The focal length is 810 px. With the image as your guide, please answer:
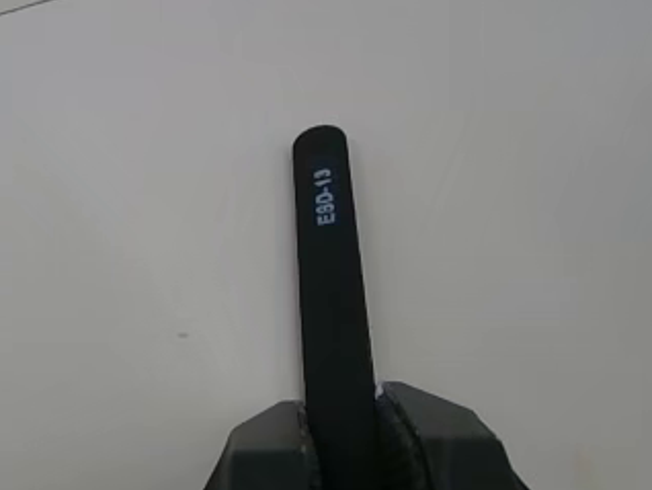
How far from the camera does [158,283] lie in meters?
0.115

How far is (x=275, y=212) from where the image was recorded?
12.5 cm

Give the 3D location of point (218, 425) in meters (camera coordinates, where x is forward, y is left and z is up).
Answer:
(0.099, 0.014, -0.023)

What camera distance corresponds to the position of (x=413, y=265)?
0.390ft

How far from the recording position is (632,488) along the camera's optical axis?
95 millimetres

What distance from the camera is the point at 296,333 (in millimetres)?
109

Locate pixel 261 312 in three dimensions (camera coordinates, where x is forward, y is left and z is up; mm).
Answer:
(111, 9, -9)

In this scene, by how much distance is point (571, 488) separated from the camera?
0.094 meters

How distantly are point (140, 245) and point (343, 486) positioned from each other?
5.0cm

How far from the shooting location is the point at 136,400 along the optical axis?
10.2 centimetres

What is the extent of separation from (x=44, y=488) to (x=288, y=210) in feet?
0.181

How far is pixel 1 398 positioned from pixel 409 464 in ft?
0.188

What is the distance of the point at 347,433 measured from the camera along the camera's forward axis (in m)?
0.096

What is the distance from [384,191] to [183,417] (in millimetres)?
50

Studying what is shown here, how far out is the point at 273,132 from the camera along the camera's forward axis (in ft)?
0.452

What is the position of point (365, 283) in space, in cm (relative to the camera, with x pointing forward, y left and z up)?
(11.6, -0.6, -0.6)
